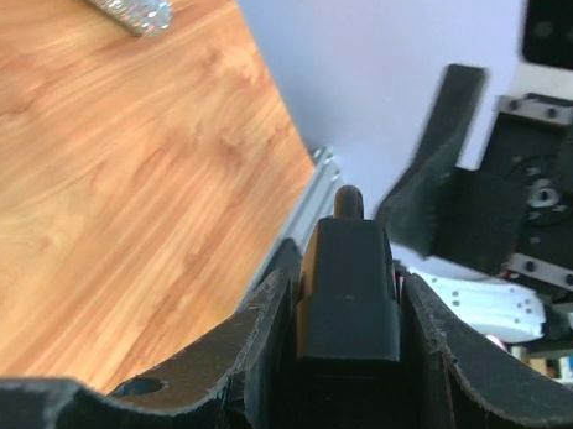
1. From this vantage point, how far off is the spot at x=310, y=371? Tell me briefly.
Maybe 10 centimeters.
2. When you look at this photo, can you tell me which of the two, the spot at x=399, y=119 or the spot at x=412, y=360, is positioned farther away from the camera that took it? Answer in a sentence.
The spot at x=399, y=119 is further.
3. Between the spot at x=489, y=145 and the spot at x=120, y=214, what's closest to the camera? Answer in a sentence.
Pretty sure it's the spot at x=489, y=145.
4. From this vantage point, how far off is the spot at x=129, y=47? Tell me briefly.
Looks like 48 centimeters.
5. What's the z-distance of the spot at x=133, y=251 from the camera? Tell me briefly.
Looks like 44 centimeters.
